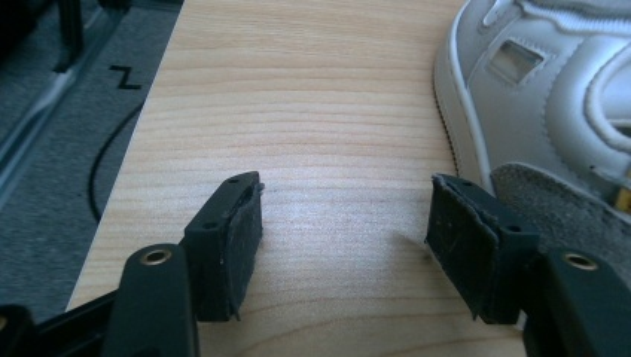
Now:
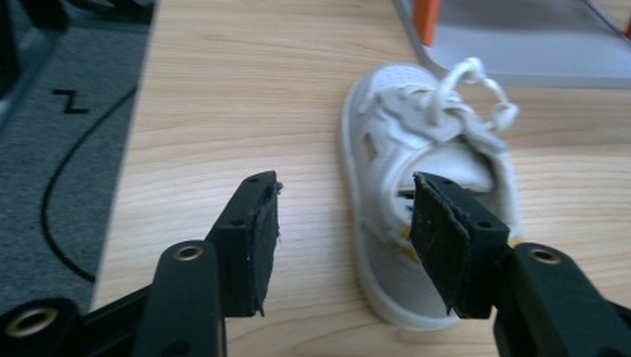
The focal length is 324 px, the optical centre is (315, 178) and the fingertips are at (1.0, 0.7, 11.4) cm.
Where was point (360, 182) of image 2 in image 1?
[488, 116]
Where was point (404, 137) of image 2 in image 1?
[598, 26]
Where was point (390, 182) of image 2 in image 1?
[582, 95]
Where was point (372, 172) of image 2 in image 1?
[529, 89]
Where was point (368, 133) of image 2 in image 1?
[507, 42]
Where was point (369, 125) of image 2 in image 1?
[508, 33]
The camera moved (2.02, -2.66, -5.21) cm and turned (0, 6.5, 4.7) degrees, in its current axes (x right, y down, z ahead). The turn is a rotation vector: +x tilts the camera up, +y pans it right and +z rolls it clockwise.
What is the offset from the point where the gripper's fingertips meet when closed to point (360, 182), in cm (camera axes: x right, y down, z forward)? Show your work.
Match in image 1: (488, 116)
Lens distortion: small
With the camera's turn undone = (488, 116) rotated by (0, -6.5, -4.7) degrees = (438, 107)
Parallax in x = 438 - 360 = 78 px
Pixels from centre = 438 - 315 = 123 px
Depth = (focal length * move right - pixels from centre * move ahead) / parallax = (324 * 2.02 - 123 * (-5.21)) / 78 = (654.48 - (-640.83)) / 78 = 1295.31 / 78 = 16.6 cm
Right of the camera = (x - centre x) * depth / focal length = (360 - 315) * 16.6 / 324 = 2.3 cm
Down from the camera = (y - centre y) * depth / focal length = (182 - 178) * 16.6 / 324 = 0.2 cm
From the fingertips = (right, down, depth) - fingertips = (2.3, 0.2, 16.6) - (1.0, 0.7, 11.4) = (1.3, -0.5, 5.2) cm
If I closed now, would that point be between the fingertips? no
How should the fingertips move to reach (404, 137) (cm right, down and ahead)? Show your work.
Match in image 1: (598, 26)
Lens distortion: small
With the camera's turn undone = (598, 26) rotated by (0, -6.5, -4.7) degrees = (527, 19)
Parallax in x = 527 - 404 = 123 px
Pixels from centre = 527 - 315 = 212 px
Depth = (focal length * move right - pixels from centre * move ahead) / parallax = (324 * 2.02 - 212 * (-5.21)) / 123 = (654.48 - (-1104.52)) / 123 = 1759 / 123 = 14.3 cm
Right of the camera = (x - centre x) * depth / focal length = (404 - 315) * 14.3 / 324 = 3.9 cm
Down from the camera = (y - centre y) * depth / focal length = (137 - 178) * 14.3 / 324 = -1.8 cm
From the fingertips = (right, down, depth) - fingertips = (3.9, -1.8, 14.3) - (1.0, 0.7, 11.4) = (2.9, -2.5, 2.9) cm
If I closed now, would that point be between the fingertips? no
